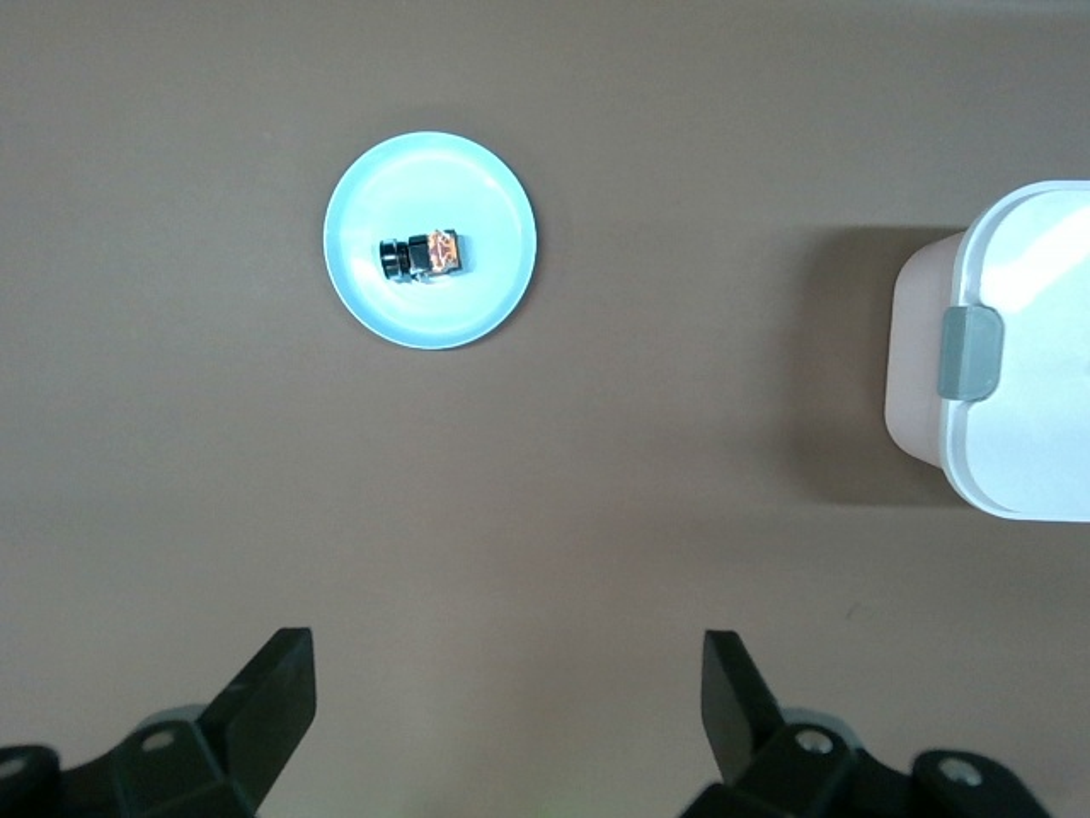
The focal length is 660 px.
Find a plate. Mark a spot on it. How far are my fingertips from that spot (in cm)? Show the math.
Where the fingertips would meet: at (508, 666), depth ≈ 16.4 cm
Plate: at (494, 293), depth ≈ 59.1 cm
Forward = object depth - fingertip depth = 59.1 - 16.4 = 42.7 cm
Right of the fingertips ≈ -3.9 cm
Down from the fingertips ≈ -17.2 cm
Distance = sqrt(forward^2 + right^2 + down^2) = sqrt(42.7^2 + (-3.9)^2 + (-17.2)^2) = 46.2 cm
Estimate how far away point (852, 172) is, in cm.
58.8
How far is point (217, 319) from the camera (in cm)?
59.8
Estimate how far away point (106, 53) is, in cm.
57.0
